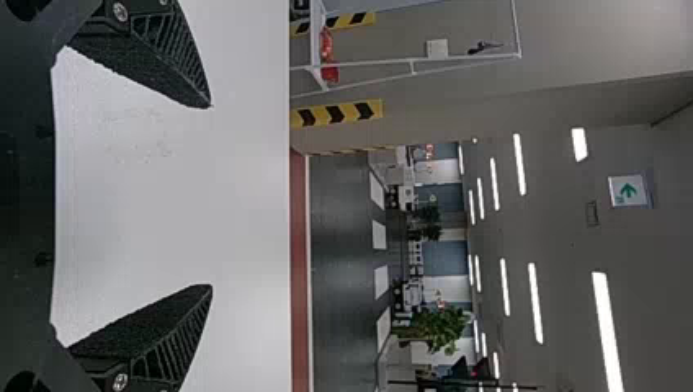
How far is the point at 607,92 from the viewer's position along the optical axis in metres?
2.067

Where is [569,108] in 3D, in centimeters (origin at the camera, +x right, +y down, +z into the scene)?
(141.1, -55.7, 228.2)

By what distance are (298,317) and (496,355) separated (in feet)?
29.858

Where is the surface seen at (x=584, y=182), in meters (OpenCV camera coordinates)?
(2.516, -0.134, 3.811)

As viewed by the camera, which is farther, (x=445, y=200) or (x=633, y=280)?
(x=445, y=200)

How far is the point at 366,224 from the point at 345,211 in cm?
148.8

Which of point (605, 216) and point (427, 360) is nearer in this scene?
point (605, 216)

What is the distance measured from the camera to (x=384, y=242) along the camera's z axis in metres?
8.290

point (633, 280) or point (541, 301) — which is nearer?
point (633, 280)

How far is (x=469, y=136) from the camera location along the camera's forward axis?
2.738 meters

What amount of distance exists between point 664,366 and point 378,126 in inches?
111.55

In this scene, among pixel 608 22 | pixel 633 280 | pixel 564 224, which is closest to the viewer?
pixel 608 22

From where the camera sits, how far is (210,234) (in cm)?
37.4

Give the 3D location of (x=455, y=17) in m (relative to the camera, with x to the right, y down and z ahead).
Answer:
(0.647, -1.112, 2.209)

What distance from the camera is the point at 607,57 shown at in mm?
1954

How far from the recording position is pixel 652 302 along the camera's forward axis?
108.90 inches

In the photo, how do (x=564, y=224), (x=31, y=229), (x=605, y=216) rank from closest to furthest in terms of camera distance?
(x=31, y=229), (x=605, y=216), (x=564, y=224)

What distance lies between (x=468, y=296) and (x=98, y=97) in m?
10.551

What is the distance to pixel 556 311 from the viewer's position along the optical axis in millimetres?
4969

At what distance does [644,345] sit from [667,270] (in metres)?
0.774

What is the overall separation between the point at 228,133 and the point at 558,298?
559.0cm

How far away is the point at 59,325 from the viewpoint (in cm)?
21.5

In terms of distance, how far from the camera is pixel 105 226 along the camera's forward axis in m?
0.251
